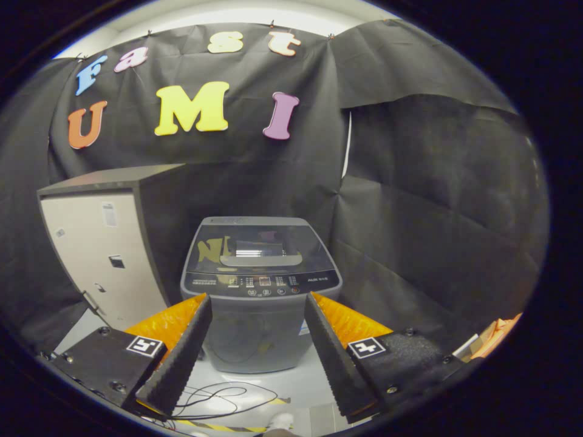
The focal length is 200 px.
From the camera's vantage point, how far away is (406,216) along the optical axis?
2.185ft

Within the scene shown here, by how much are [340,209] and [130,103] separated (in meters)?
1.27

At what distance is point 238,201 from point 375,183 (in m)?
0.66

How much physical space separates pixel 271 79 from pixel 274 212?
82.9 centimetres

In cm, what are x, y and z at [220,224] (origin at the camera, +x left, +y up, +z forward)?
(21.6, -2.2, 57.4)

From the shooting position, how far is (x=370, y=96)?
2.120ft

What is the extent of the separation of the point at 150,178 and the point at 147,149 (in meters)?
0.59

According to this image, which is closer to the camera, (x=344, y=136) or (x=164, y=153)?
(x=164, y=153)

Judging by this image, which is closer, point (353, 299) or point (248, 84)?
point (248, 84)

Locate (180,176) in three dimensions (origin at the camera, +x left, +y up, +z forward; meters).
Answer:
(0.358, 0.159, 0.550)

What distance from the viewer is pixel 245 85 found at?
0.71 metres

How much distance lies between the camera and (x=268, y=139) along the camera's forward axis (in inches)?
34.68

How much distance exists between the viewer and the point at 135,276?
0.35m

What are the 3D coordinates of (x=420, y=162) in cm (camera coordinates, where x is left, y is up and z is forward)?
(-48.8, 23.3, 57.3)

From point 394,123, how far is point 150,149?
109.9 cm

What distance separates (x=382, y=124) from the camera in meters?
0.68

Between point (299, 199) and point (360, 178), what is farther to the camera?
point (299, 199)

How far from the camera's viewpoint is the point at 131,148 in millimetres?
650

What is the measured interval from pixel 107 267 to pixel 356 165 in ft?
3.43

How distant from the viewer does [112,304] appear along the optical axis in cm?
35.3

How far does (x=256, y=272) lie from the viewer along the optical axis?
1.403 feet
